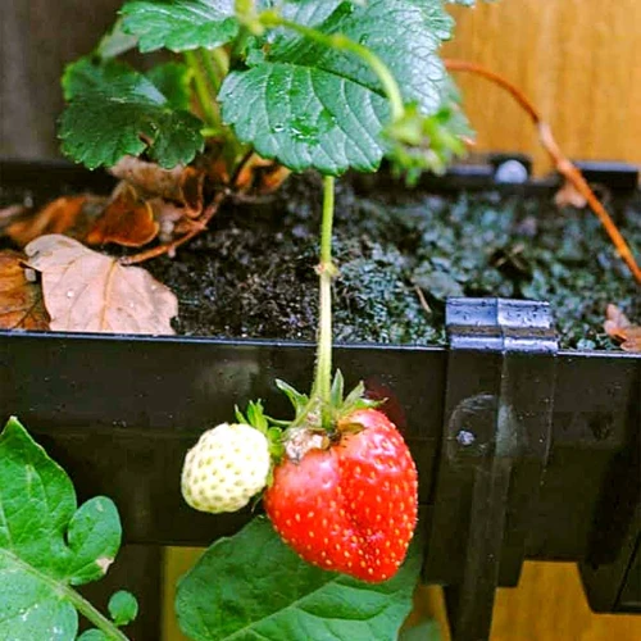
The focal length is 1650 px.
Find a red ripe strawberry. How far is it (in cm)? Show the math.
Pixel: (349, 499)
Edge pixels: (324, 568), (380, 412)
Size in the image = √((380 - 324)² + (568 - 412)²) = 166 px
True size ≈ 4.0 cm
Distance = focal length · true size / size in the image = 1650 · 4.0 / 166 = 39.8 cm
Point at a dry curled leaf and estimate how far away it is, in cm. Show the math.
Pixel: (98, 290)
Edge pixels: (24, 250), (169, 322)
Size in the image = √((169 - 24)² + (322 - 250)²) = 162 px
True size ≈ 4.6 cm
Distance = focal length · true size / size in the image = 1650 · 4.6 / 162 = 46.9 cm
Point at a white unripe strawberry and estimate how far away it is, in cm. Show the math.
Pixel: (226, 468)
Edge pixels: (191, 505), (260, 432)
Size in the image = √((260 - 191)² + (505 - 432)²) = 100 px
True size ≈ 2.4 cm
Distance = focal length · true size / size in the image = 1650 · 2.4 / 100 = 39.6 cm
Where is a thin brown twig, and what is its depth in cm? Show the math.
Pixel: (182, 239)
Edge pixels: (123, 264), (230, 192)
Size in the image = √((230 - 123)² + (264 - 192)²) = 129 px
True size ≈ 4.0 cm
Distance = focal length · true size / size in the image = 1650 · 4.0 / 129 = 51.2 cm
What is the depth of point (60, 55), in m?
0.643
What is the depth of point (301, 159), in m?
0.401
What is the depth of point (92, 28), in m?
0.635
